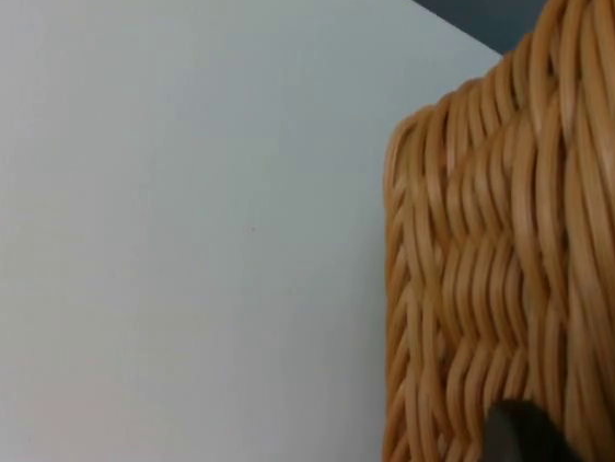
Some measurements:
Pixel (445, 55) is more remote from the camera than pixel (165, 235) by 11.5 cm.
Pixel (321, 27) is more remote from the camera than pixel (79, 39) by 7.0 cm.
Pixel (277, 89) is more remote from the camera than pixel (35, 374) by 7.5 cm.
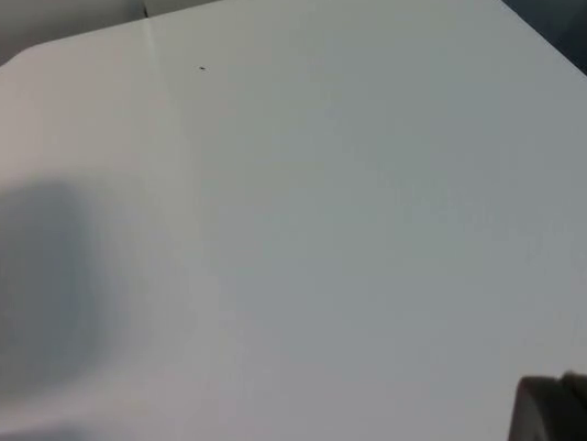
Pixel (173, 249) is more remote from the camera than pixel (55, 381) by 7.3 cm.
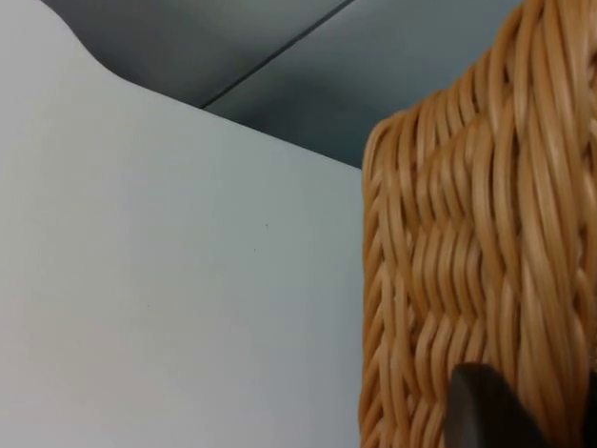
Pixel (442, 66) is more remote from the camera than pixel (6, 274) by 15.3 cm.
